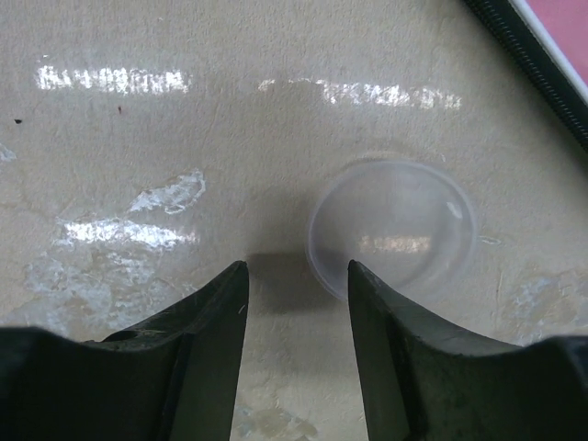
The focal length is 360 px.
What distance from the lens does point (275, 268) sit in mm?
157

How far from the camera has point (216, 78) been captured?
134 mm

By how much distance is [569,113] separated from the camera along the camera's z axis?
0.122 meters

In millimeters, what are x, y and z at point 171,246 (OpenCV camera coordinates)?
(-55, 9, 152)

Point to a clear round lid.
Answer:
[405, 220]

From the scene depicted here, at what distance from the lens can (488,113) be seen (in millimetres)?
142

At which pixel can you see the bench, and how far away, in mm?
[138,164], 142 mm

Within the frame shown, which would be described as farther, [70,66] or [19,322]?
[19,322]

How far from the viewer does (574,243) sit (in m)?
0.160

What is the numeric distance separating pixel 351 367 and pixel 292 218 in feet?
0.262

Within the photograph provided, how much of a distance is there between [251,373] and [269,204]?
8.4cm

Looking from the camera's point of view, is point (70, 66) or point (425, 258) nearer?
point (70, 66)

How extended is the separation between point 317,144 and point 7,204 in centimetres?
12.7

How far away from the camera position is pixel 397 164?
0.480 ft

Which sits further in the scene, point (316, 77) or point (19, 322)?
point (19, 322)

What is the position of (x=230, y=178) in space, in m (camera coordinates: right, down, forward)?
(-0.029, -0.019, 0.145)

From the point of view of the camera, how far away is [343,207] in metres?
0.151

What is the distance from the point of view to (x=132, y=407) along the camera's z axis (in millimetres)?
54
